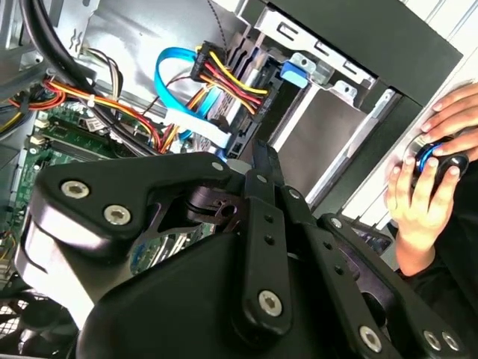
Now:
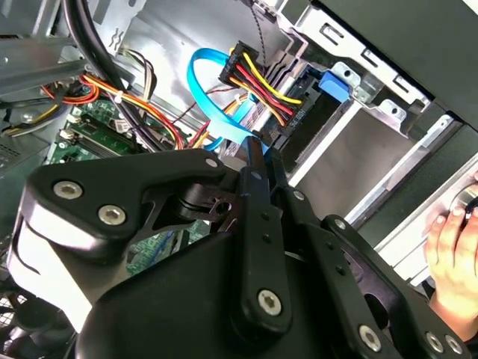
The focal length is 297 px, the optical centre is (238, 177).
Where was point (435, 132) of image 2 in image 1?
[381, 104]
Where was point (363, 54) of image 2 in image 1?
[316, 46]
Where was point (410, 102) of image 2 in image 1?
[359, 82]
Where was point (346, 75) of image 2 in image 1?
[303, 63]
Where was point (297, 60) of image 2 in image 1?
[257, 48]
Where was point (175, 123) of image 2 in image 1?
[145, 114]
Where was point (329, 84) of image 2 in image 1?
[290, 74]
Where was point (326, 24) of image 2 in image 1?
[281, 23]
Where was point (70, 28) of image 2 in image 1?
[34, 41]
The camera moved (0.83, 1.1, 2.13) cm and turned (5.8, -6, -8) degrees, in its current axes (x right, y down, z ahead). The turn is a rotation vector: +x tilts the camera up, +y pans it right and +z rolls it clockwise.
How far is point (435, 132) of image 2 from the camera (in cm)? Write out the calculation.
Match in image 1: (381, 104)
Lens distortion: small
With the camera's turn undone = (381, 104) rotated by (-5.8, 6, 8) degrees = (426, 155)
Shift in y = 155 - 132 = 23 px
Pixels from centre = 155 - 177 = -22 px
Depth = (focal length * move down - pixels from centre * move ahead) / shift = (297 * 1.1 - (-22) * 2.13) / 23 = (326.7 - (-46.86)) / 23 = 373.56 / 23 = 16.2 cm
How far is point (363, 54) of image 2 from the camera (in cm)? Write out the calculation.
Match in image 1: (316, 46)
Lens distortion: small
With the camera's turn undone = (316, 46) rotated by (-5.8, 6, 8) degrees = (362, 90)
Shift in y = 90 - 54 = 36 px
Pixels from centre = 90 - 177 = -87 px
Depth = (focal length * move down - pixels from centre * move ahead) / shift = (297 * 1.1 - (-87) * 2.13) / 36 = (326.7 - (-185.31)) / 36 = 512.01 / 36 = 14.2 cm
